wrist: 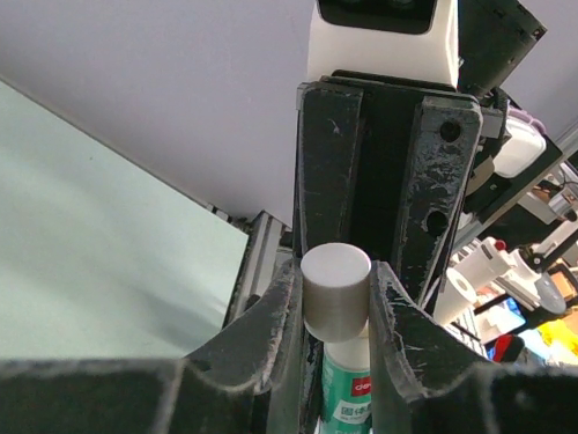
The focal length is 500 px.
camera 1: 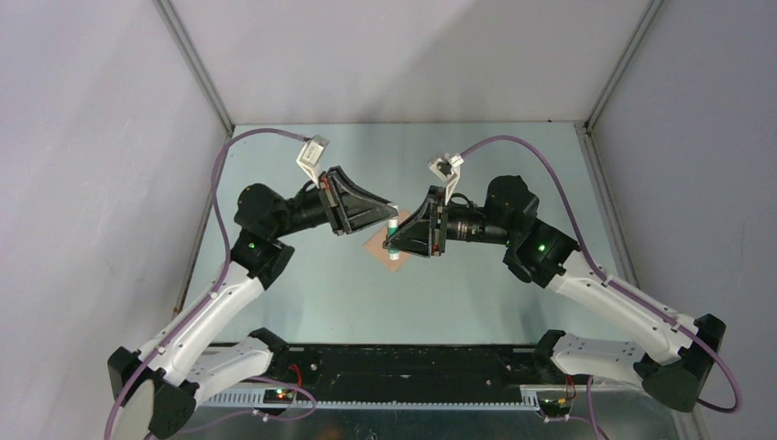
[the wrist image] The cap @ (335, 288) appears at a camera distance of 12.9 centimetres.
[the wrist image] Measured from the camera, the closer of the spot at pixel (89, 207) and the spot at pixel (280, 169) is the spot at pixel (89, 207).
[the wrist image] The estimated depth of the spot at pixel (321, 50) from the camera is 19.0 centimetres.
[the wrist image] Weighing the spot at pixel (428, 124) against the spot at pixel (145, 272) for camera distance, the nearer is the spot at pixel (428, 124).
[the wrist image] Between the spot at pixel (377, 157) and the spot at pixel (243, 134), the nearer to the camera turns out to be the spot at pixel (377, 157).
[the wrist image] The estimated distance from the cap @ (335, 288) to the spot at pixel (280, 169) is 73.8 centimetres.
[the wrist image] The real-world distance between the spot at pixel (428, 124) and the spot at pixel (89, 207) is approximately 59.1 centimetres.
